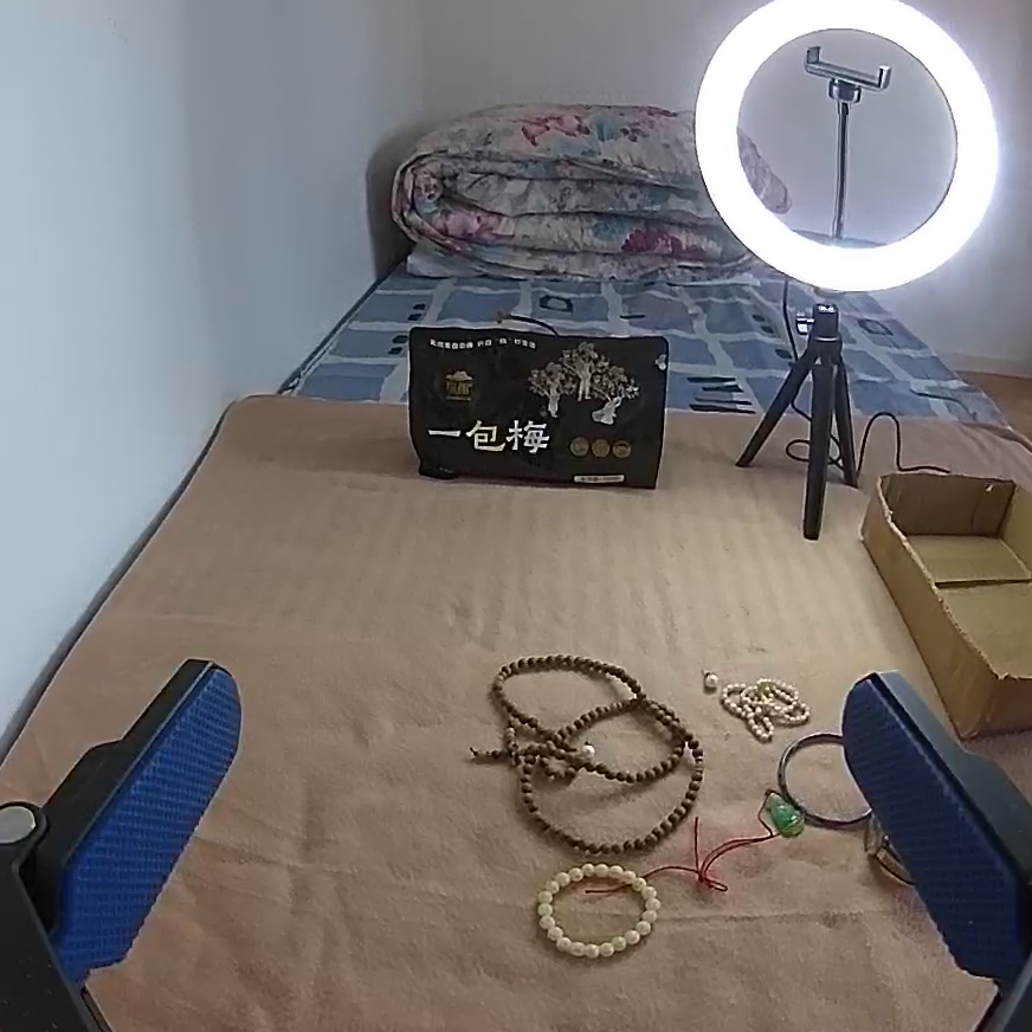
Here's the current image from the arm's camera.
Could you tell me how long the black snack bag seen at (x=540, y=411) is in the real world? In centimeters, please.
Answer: roughly 23.8 cm
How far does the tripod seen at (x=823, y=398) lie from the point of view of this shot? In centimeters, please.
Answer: roughly 61.7 cm
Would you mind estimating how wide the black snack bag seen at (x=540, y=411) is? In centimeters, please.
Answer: roughly 14.5 cm
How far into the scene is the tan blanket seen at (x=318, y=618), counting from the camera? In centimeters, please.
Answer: roughly 51.4 cm
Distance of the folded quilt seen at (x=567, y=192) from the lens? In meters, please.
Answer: roughly 1.284 m
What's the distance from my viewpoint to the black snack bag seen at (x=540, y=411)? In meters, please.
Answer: roughly 0.665 m
